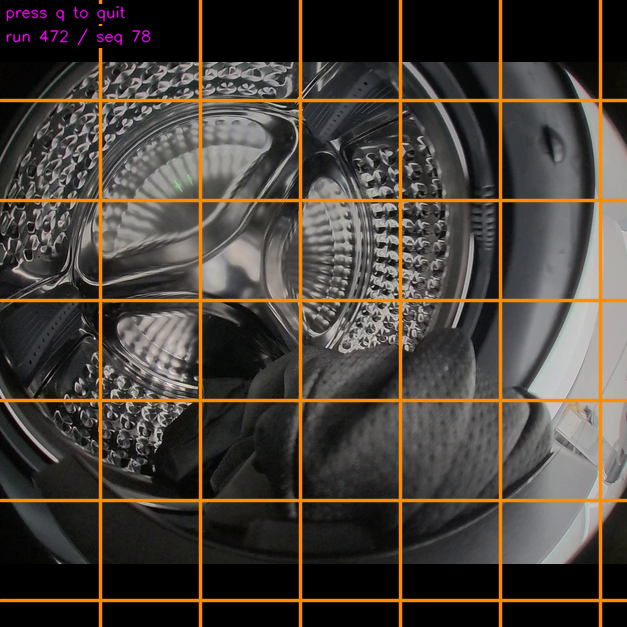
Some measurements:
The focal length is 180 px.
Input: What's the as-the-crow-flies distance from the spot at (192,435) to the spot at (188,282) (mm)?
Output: 177 millimetres
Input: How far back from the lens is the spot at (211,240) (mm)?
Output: 188 millimetres
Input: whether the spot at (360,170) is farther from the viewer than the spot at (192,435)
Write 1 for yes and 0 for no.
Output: 1
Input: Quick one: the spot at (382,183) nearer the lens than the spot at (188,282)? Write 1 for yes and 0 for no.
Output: 0
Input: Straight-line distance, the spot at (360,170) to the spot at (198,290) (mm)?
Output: 310 millimetres
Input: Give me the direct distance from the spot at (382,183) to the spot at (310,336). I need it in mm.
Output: 298 millimetres
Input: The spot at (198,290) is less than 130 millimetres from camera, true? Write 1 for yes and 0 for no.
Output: 0
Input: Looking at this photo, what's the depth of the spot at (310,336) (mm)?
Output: 345 millimetres
